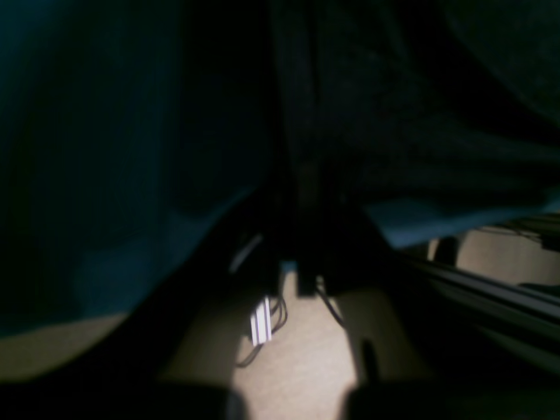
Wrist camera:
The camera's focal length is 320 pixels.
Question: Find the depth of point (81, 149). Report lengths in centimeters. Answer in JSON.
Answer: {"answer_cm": 11.2}

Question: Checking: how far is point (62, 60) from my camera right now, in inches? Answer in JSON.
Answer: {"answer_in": 4.2}

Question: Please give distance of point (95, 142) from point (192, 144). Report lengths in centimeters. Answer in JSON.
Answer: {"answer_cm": 3.2}

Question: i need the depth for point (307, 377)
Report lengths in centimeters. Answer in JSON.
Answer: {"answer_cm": 106.9}

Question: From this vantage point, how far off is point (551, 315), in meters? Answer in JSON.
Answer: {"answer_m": 0.241}

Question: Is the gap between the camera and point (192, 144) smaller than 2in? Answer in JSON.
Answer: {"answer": false}

